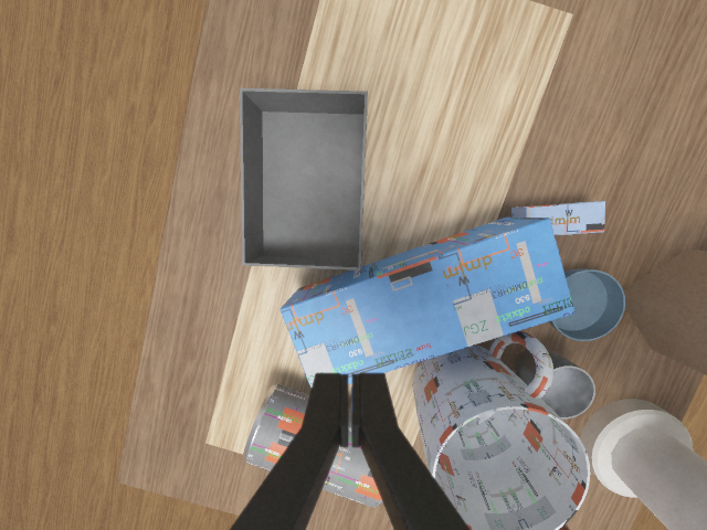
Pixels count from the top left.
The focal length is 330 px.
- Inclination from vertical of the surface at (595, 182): 90°
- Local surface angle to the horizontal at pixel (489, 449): 87°
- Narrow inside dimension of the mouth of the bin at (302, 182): 88 mm
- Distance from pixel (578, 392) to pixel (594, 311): 74 mm
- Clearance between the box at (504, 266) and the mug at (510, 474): 11 mm
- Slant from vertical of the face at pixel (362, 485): 88°
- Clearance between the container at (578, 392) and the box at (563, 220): 103 mm
